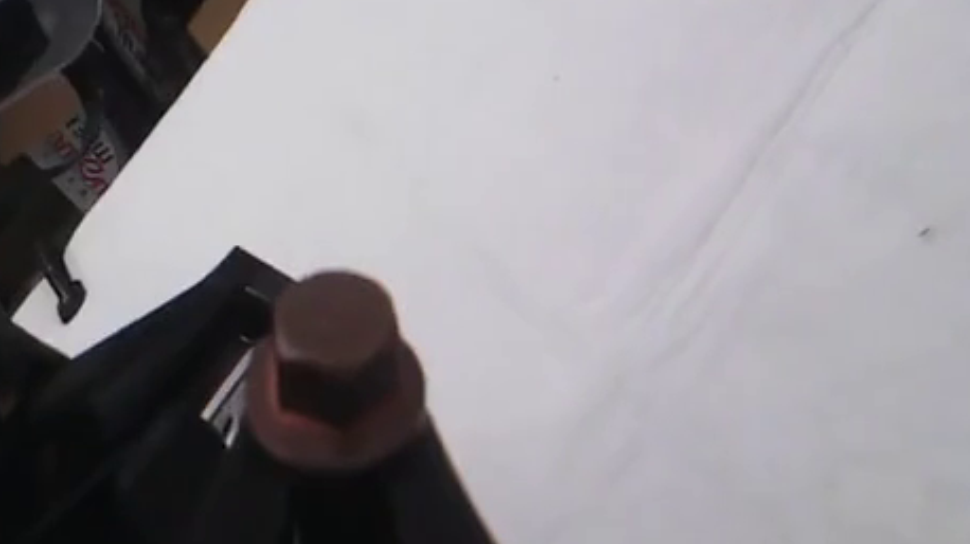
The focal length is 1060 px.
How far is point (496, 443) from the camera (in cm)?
41.0
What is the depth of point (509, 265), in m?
0.458
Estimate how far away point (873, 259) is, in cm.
37.3
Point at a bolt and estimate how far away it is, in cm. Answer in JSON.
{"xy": [337, 343], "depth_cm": 9.9}
